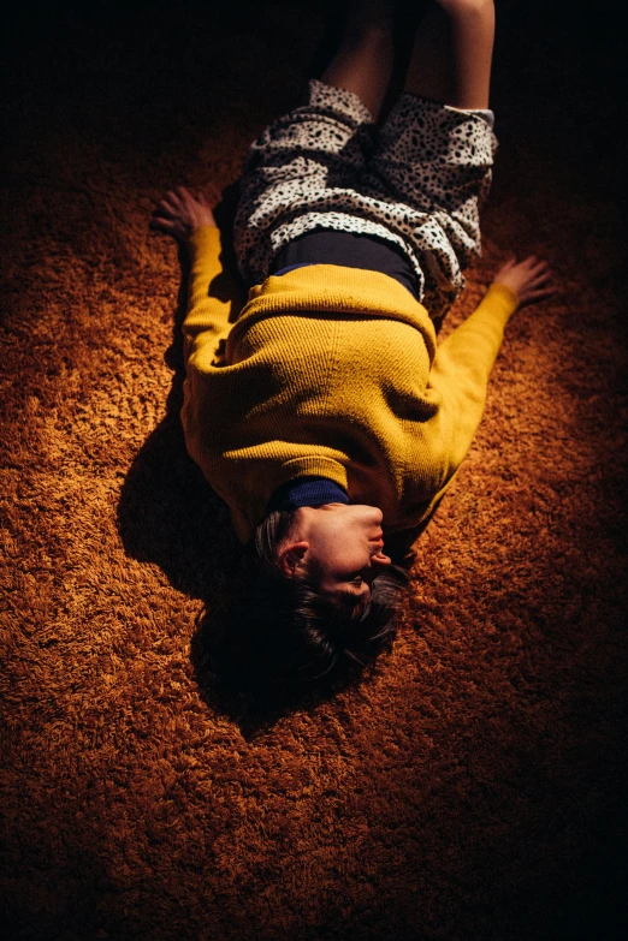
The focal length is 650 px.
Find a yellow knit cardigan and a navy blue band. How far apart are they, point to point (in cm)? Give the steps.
Yellow knit cardigan: at (331, 387), depth ≈ 112.0 cm
Navy blue band: at (307, 494), depth ≈ 111.0 cm
Gap across the image ≈ 18.9 cm
Depth gap = 112.0 - 111.0 = 1.0 cm
Straight-line distance = √(gap across the image² + depth gap²) = √(18.9² + 1.0²) = 18.9 cm
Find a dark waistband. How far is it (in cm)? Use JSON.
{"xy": [348, 255], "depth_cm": 125.7}
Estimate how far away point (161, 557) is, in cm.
134.4
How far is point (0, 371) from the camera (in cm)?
138.2
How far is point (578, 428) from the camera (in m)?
1.48
